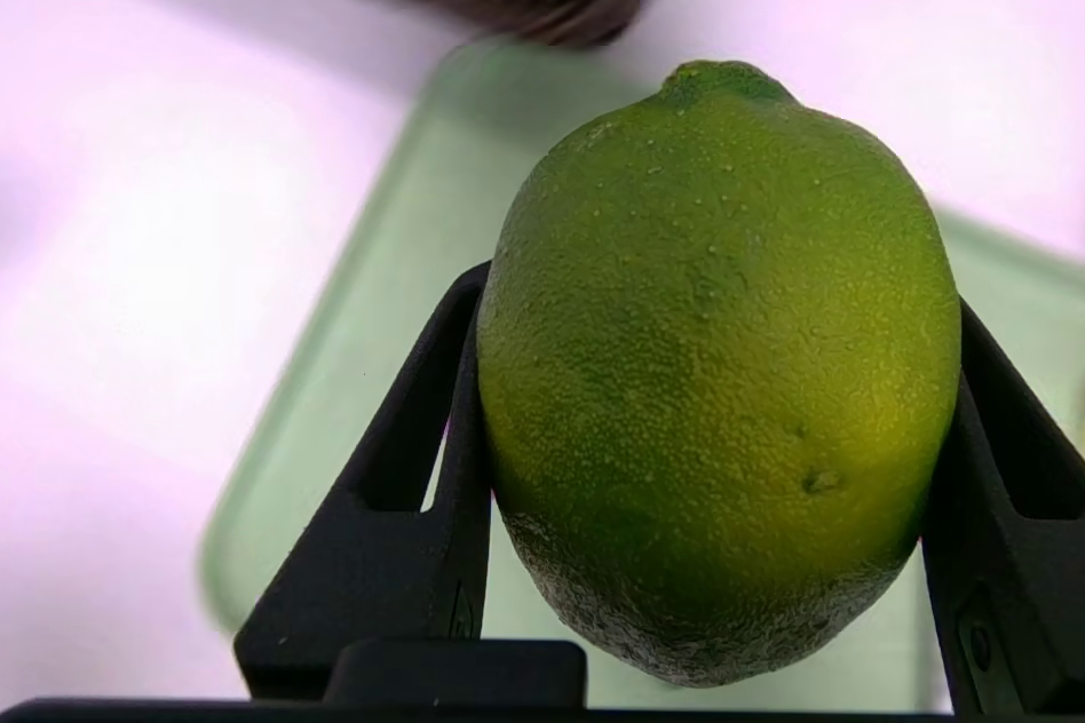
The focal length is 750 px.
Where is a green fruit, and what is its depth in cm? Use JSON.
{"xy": [720, 335], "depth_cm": 7.5}
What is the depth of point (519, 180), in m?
0.307
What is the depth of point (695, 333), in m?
0.076
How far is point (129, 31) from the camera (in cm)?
33.8
